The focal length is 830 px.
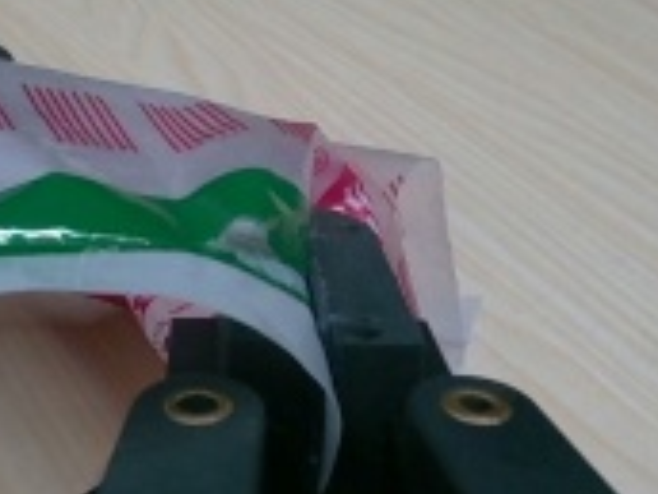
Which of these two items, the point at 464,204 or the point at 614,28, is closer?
the point at 464,204

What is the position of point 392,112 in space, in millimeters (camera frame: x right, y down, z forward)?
(25, -55, 345)

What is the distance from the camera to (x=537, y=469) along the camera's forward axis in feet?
0.220

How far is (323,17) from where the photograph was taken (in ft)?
1.269

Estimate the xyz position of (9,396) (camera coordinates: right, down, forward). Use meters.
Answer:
(-0.090, 0.042, 0.225)

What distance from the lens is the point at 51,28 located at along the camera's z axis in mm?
350

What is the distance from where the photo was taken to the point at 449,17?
40.5cm

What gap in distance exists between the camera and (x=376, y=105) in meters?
0.346

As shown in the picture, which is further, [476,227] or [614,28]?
[614,28]

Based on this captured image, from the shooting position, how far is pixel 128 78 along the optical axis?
1.090 ft

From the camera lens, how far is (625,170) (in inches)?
13.47

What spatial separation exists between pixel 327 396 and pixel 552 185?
265mm

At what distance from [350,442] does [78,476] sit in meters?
0.155

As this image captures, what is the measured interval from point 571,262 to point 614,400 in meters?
0.055

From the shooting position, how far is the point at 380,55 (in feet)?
1.220

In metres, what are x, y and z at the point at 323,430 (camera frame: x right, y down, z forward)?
(-0.001, 0.018, 0.081)

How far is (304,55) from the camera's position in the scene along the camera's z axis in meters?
0.363

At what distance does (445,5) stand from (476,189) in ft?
0.438

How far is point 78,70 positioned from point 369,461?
0.294 meters
